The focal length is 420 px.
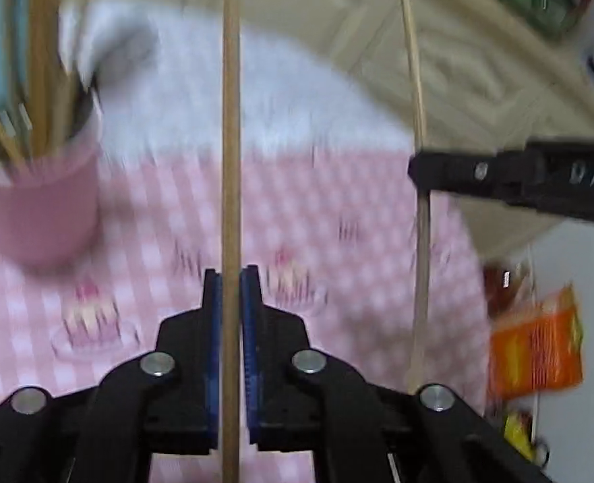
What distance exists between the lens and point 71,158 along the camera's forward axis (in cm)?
16.5

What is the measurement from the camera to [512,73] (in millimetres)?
756

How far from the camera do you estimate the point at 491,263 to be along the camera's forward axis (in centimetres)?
128.1

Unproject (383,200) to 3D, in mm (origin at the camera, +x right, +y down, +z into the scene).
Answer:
(83, -37, 388)

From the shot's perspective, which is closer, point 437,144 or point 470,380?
point 470,380

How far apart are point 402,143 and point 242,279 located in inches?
14.35

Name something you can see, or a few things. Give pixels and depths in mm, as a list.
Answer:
- pink checked tablecloth (357, 197): 374 mm
- white fringed cloth (291, 90): 400 mm
- pink cup (35, 197): 164 mm
- wooden chopstick (230, 144): 131 mm

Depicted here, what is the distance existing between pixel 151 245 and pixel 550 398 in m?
1.160

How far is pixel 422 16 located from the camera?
2.292 ft

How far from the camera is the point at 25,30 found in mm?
154

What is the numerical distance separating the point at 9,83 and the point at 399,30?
754 millimetres

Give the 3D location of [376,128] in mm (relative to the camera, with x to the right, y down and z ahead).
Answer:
(87, -118, 428)

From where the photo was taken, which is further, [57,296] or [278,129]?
[278,129]

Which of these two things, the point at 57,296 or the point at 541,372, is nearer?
the point at 57,296

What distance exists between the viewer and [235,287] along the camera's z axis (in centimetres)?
11.8

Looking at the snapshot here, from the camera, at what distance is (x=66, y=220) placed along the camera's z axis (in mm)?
204

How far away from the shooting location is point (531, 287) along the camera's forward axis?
118.4 centimetres

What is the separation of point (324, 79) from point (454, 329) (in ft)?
0.954
